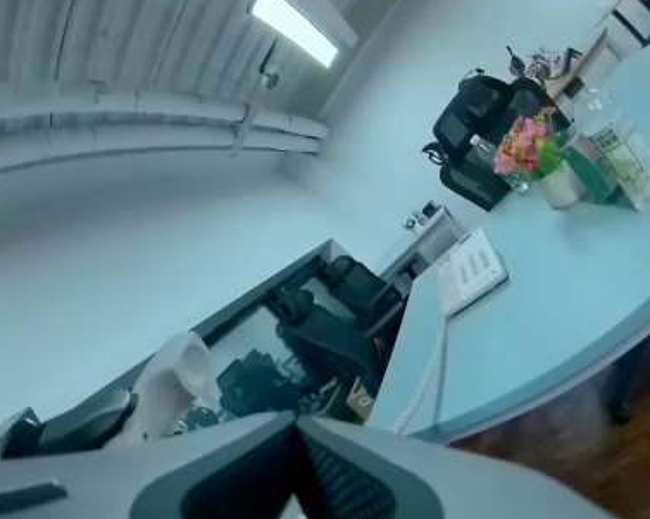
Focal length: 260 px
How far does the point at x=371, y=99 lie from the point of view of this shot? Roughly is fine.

2.9 m

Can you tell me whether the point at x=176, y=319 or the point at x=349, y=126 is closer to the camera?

The point at x=176, y=319

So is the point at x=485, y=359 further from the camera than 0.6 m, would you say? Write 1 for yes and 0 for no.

0

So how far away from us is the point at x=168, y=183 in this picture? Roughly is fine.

2.1 m

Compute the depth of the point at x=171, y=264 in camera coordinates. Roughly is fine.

1.6 m

